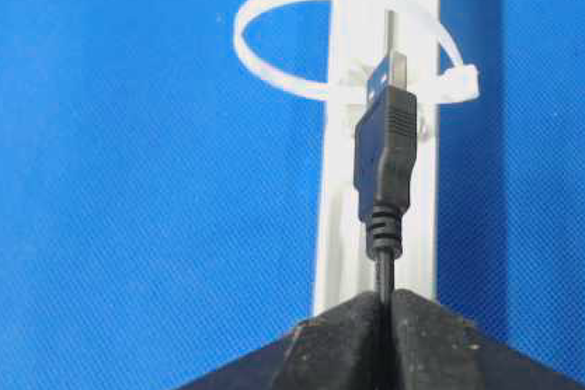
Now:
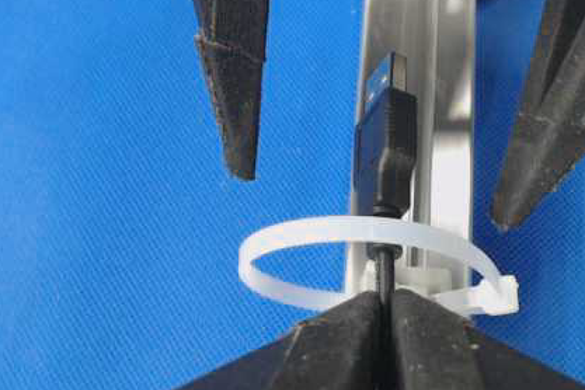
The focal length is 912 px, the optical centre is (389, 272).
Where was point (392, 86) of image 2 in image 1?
moved
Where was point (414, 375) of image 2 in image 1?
on the gripper
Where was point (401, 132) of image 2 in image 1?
moved
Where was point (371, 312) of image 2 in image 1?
on the gripper
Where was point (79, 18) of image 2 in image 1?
out of view
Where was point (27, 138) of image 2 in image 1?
out of view
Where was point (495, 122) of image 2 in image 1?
out of view
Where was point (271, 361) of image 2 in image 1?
on the gripper
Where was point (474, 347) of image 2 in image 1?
on the gripper
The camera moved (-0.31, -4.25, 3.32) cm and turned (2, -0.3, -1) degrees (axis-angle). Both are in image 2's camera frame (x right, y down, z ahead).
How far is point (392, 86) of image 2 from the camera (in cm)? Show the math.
Match in image 1: it moved, so can't triangulate
Depth: about 16.0 cm
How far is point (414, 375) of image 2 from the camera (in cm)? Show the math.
Match in image 1: it moves with the camera, so can't triangulate
Depth: about 10.5 cm
